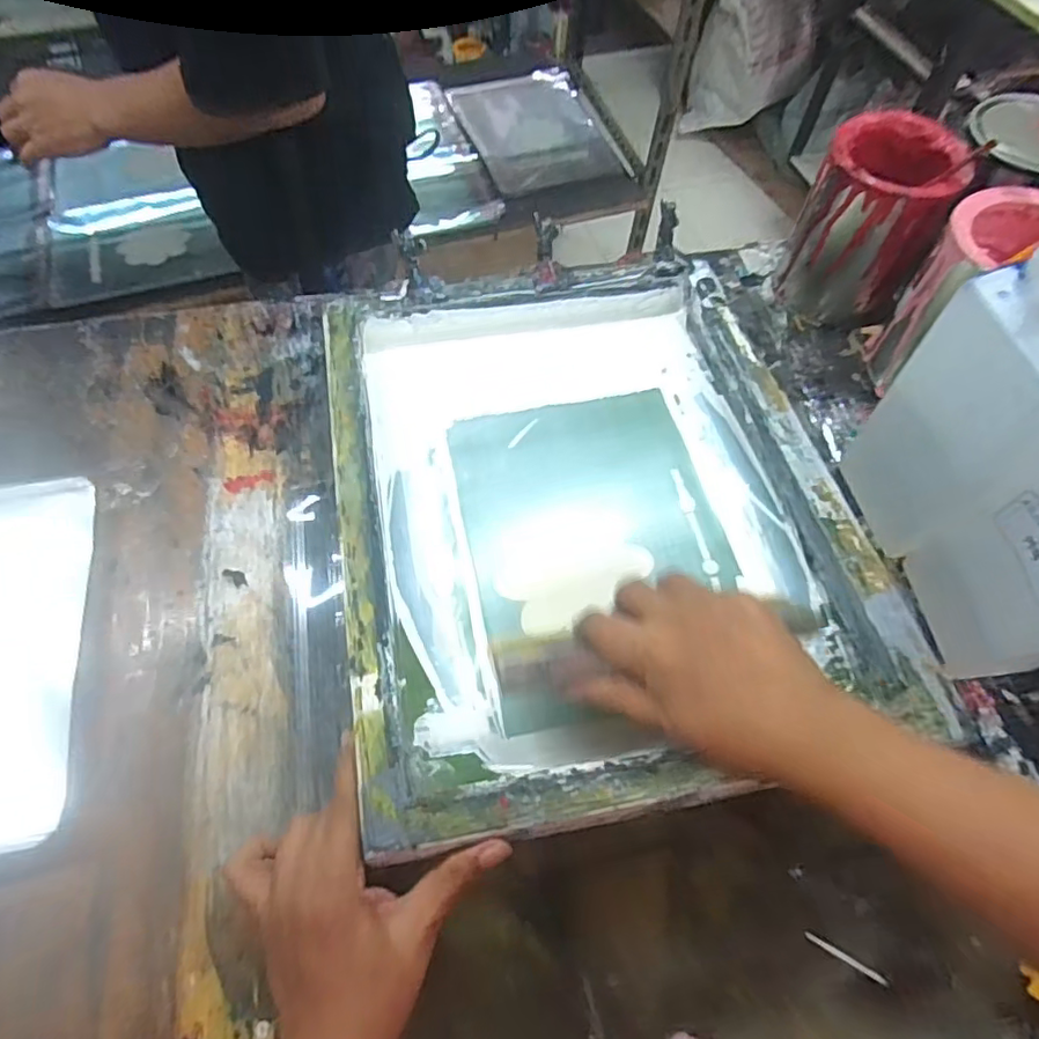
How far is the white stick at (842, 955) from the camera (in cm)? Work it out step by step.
Endpoints: (804, 932), (889, 985)
Actual span ≈ 5.8 cm
Span in the image = √((889 - 804)² + (985 - 932)²) = 100 px
Focal length ≈ 660 px
Depth = focal length × actual span / span in the image = 660 × 5.8 / 100 = 38.3 cm
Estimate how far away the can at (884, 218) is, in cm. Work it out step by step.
Endpoints: (925, 116), (822, 326)
Actual span ≈ 20.9 cm
Span in the image = √((925 - 822)² + (326 - 116)²) = 234 px
Depth = focal length × actual span / span in the image = 660 × 20.9 / 234 = 58.9 cm
